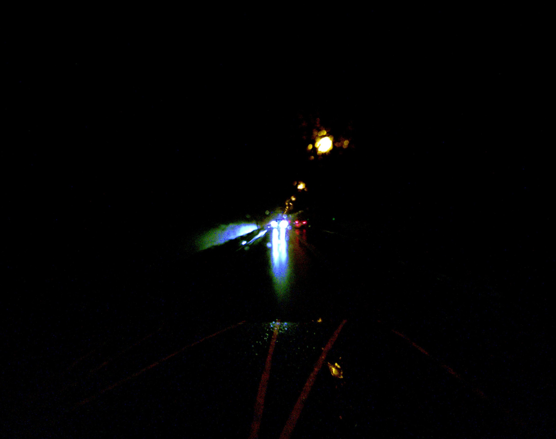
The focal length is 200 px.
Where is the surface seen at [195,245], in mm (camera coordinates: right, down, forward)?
(-3429, 979, 8005)

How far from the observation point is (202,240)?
8.72 m

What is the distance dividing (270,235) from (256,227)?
23.0 feet

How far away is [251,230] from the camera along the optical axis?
72.6ft

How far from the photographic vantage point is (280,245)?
12142 mm

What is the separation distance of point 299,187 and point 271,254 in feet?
38.6

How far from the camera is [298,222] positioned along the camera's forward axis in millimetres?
31997

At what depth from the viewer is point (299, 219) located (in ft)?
106

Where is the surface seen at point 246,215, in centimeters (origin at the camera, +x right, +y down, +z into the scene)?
(-340, -68, 2056)

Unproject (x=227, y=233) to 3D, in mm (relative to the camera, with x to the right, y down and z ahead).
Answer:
(-3423, 805, 12897)

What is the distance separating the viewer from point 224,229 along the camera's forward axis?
12365mm

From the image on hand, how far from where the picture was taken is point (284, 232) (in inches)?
932

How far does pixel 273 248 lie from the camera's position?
11114 mm

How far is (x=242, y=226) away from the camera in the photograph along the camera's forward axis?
700 inches
